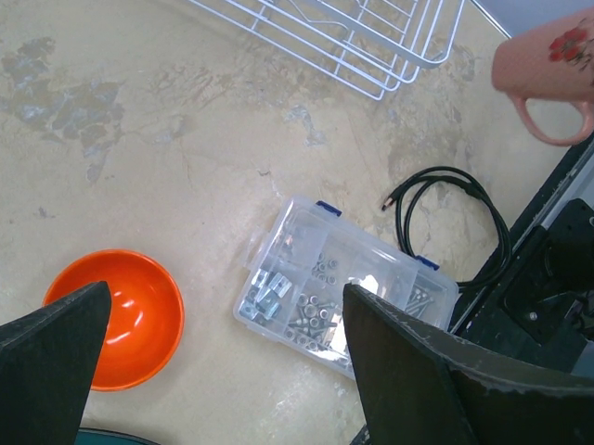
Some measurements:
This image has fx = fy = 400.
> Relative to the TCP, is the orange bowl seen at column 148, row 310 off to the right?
no
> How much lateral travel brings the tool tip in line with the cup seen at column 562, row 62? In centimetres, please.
right by 27.3 centimetres
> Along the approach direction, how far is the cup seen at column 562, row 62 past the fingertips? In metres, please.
0.240 metres
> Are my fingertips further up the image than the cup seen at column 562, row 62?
no
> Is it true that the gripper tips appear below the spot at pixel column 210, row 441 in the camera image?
no
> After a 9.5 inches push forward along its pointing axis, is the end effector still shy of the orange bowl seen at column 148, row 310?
no
